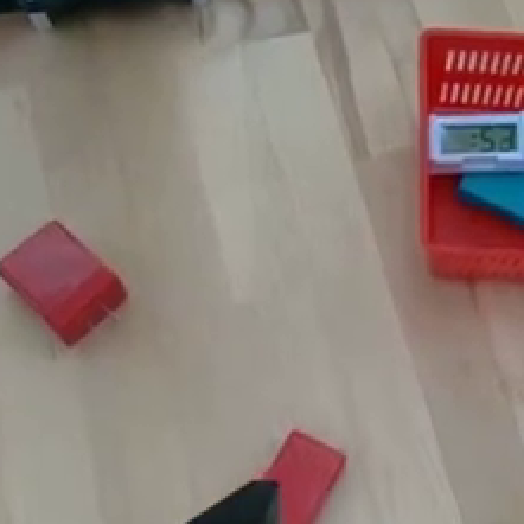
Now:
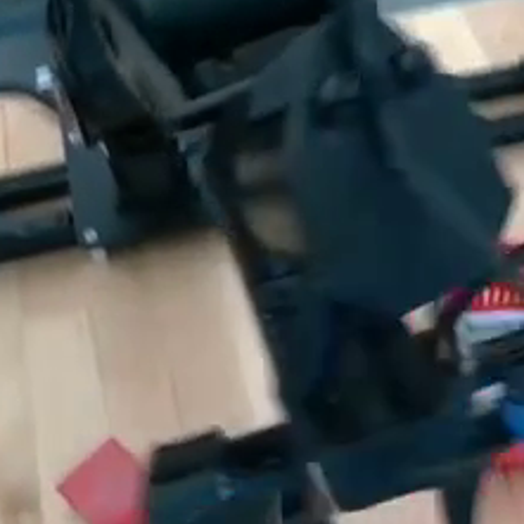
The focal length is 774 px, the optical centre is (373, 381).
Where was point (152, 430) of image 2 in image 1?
[100, 216]
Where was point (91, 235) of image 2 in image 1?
out of view
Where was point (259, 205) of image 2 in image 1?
out of view
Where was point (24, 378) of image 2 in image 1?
out of view
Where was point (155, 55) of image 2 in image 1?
out of view
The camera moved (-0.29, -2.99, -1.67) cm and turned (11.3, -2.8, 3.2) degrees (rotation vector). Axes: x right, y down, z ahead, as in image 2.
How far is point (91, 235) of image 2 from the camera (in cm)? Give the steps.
Match in image 1: out of view, so can't triangulate
Depth by eye ≈ 56.1 cm
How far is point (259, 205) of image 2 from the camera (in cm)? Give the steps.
Match in image 1: out of view, so can't triangulate
Depth by eye ≈ 24.1 cm
